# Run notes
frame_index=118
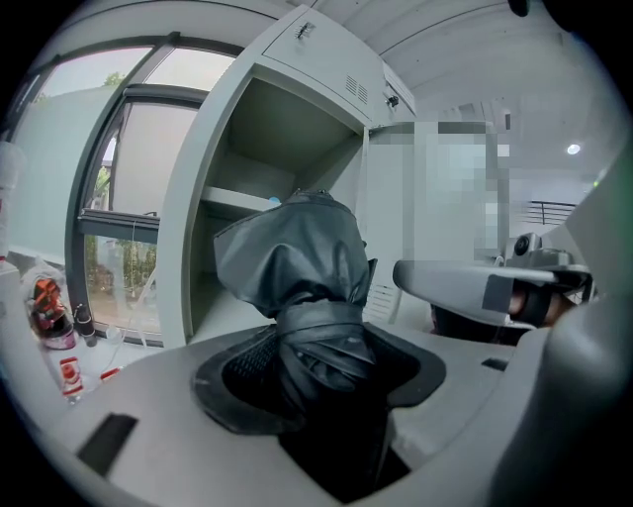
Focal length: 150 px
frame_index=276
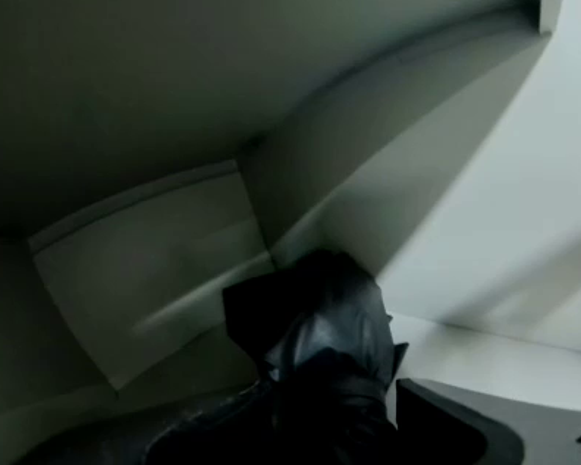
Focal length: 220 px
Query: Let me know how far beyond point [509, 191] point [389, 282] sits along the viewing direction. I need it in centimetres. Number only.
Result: 9.8
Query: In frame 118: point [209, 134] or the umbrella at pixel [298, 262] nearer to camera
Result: umbrella at pixel [298, 262]
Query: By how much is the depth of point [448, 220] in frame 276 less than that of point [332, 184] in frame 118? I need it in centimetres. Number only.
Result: 24.0
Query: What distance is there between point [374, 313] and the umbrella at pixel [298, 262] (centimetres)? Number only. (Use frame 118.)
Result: 21.2
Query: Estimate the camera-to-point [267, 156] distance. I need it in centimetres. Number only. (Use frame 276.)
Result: 27.0
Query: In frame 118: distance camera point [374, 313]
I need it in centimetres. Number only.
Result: 24.0
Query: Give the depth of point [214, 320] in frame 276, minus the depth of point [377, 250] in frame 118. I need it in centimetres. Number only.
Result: 6.0
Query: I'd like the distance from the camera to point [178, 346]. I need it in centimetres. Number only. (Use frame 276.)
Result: 27.3
